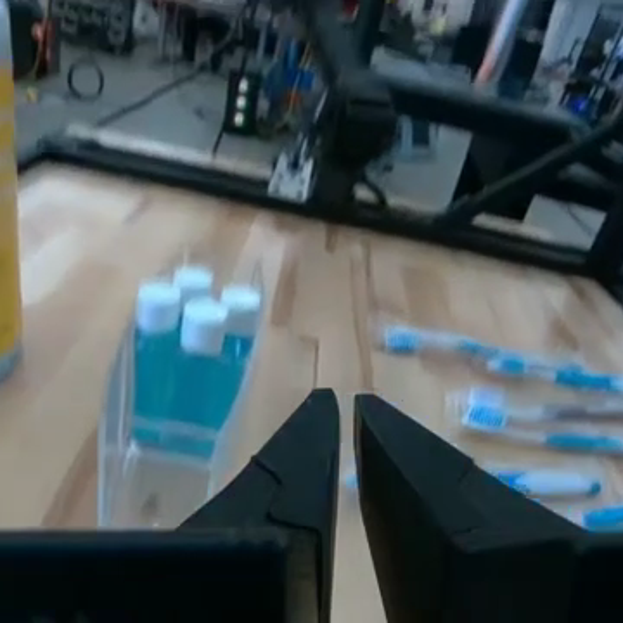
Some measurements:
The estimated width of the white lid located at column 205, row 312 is 2.1 centimeters.
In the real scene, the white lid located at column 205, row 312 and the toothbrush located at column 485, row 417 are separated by 23.1 centimeters, point to point.
